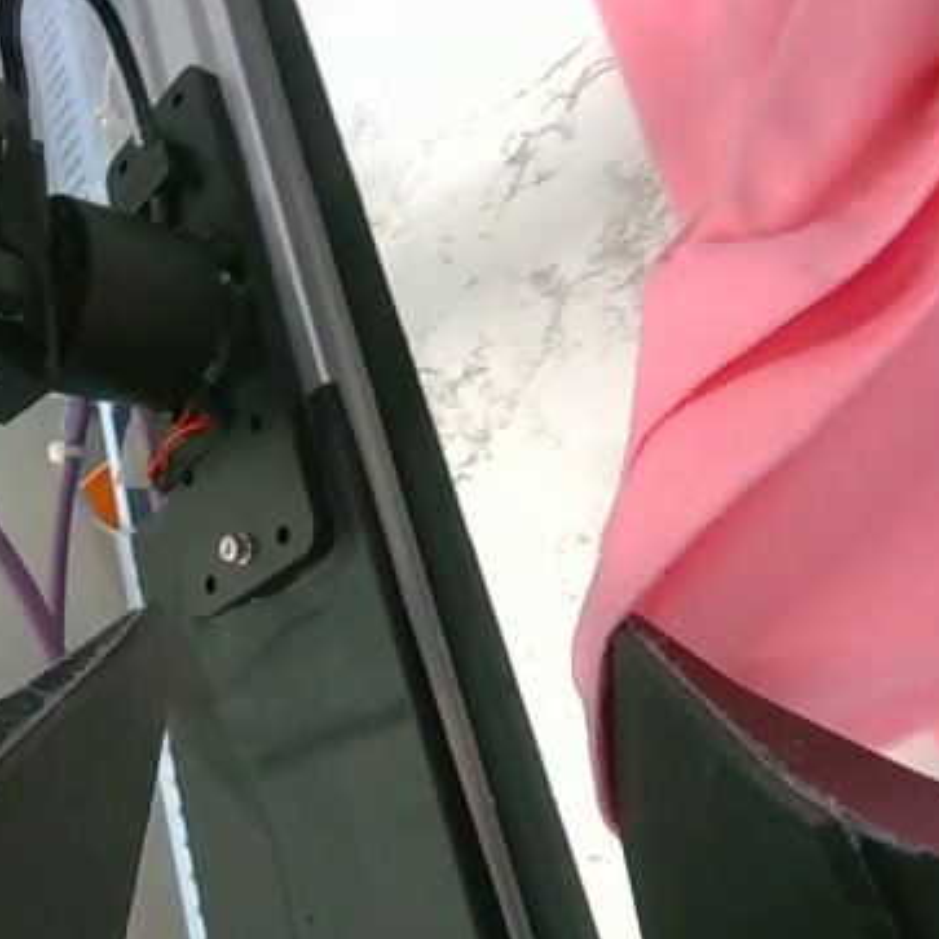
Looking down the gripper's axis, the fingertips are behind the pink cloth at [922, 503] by 0.025 metres.
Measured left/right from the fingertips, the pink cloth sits 0.090 metres right.
